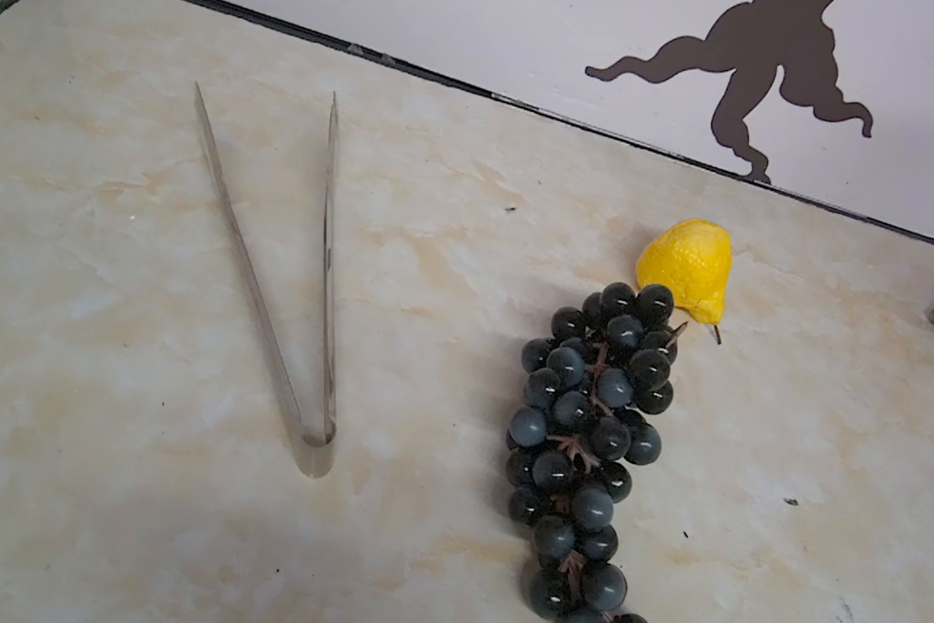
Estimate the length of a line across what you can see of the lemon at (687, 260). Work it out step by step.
Actual size ≈ 5.0 cm
Opposite edges: (653, 241), (727, 284)
Size in the image = sqrt((727 - 653)^2 + (284 - 241)^2) = 86 px
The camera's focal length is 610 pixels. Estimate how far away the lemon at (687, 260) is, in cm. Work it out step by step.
Distance = focal length * actual size / size in the image = 610 * 5.0 / 86 = 35.5 cm
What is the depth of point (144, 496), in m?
0.252
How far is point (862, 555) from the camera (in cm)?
32.6
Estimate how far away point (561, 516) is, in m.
0.259
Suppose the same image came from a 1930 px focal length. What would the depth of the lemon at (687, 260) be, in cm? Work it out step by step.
Distance = focal length * actual size / size in the image = 1930 * 5.0 / 86 = 112.2 cm
